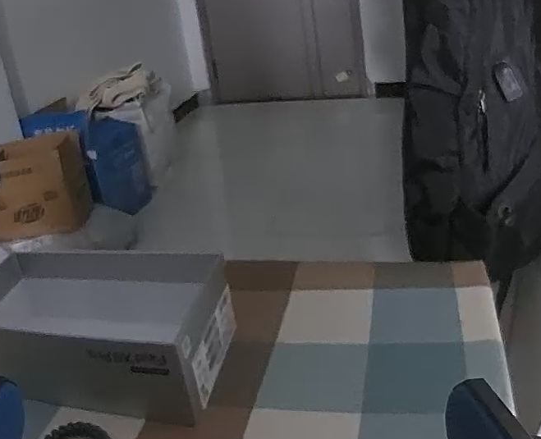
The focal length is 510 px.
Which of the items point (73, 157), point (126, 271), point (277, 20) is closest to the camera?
point (126, 271)

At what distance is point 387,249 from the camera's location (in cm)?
120.4

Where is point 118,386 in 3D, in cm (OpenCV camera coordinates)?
(-8.6, 9.6, 27.0)

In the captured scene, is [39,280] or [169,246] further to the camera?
[169,246]

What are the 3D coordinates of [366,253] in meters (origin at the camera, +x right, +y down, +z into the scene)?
(0.231, 0.080, 1.201)

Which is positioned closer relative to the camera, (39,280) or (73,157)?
(39,280)

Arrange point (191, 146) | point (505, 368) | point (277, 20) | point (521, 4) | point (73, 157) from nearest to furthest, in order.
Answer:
point (505, 368) → point (521, 4) → point (73, 157) → point (191, 146) → point (277, 20)

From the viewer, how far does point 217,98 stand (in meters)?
2.692

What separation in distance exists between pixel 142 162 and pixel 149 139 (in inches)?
3.15

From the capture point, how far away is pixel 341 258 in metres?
1.196

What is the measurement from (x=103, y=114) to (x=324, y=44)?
1307 mm

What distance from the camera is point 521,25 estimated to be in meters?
0.421

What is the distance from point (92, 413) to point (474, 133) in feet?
1.371

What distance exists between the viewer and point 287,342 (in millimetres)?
331

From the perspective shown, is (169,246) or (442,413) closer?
(442,413)

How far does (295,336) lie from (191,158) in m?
1.691

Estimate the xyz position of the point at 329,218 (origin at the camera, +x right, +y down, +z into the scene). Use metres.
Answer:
(0.163, -0.002, 1.390)

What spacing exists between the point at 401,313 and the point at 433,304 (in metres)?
0.026

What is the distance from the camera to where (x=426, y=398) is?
26.7 cm

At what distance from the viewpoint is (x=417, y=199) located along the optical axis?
0.571 meters

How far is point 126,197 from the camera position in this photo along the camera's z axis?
4.893ft

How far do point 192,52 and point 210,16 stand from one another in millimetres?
217

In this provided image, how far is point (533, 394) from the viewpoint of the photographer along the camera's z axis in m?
0.502
